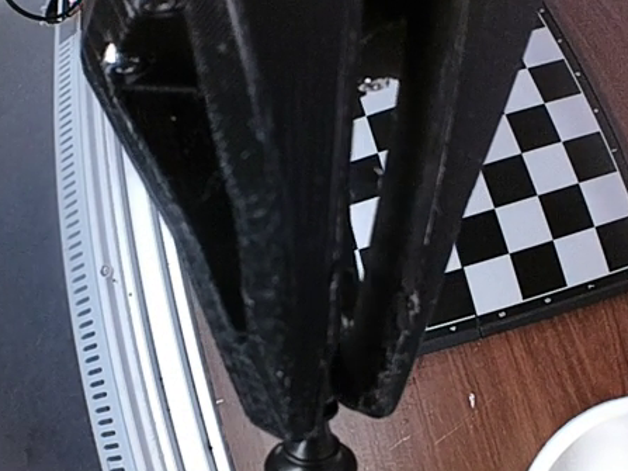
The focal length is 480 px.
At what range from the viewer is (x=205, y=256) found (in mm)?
67

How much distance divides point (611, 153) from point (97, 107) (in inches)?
18.20

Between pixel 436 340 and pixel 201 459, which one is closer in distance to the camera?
pixel 436 340

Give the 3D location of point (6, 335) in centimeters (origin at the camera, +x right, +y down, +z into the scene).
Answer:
(-32.0, 10.0, 41.8)

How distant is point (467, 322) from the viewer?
0.289m

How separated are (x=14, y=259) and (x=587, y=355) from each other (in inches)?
20.76

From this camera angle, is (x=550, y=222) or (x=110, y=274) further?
(x=110, y=274)

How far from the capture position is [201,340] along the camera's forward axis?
1.172 feet

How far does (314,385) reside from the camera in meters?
0.061

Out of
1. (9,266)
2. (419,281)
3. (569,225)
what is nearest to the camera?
(419,281)

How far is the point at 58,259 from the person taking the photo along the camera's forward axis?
0.416m

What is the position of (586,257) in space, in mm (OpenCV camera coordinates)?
(177, 13, 275)

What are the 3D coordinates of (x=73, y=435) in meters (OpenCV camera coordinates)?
(-0.218, 0.178, 0.367)

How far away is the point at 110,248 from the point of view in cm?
39.9

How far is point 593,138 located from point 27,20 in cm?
69.5

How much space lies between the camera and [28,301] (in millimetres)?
417

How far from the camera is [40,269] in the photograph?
0.421 m

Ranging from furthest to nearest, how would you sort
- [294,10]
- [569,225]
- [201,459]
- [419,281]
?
[201,459] > [569,225] > [419,281] > [294,10]

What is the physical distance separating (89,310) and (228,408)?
0.527 ft

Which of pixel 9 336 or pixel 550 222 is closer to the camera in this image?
pixel 550 222

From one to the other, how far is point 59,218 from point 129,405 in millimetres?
200

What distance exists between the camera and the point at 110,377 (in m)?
0.369

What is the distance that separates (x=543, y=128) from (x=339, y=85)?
0.306 metres
